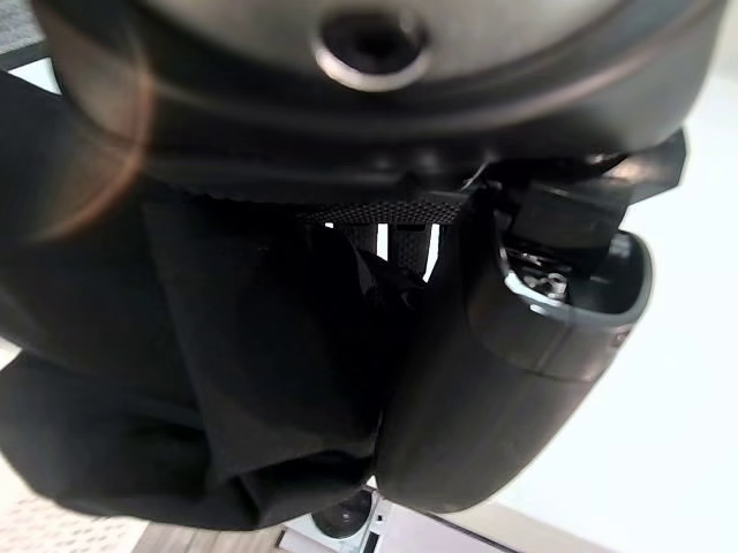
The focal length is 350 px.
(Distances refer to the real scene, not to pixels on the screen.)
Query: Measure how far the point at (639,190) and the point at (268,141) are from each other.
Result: 6.4 centimetres
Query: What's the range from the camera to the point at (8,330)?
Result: 8.7 centimetres
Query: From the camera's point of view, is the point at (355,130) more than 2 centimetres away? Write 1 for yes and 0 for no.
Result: 1
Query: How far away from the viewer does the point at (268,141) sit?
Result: 5.8 centimetres
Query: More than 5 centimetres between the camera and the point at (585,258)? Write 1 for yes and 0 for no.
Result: 1
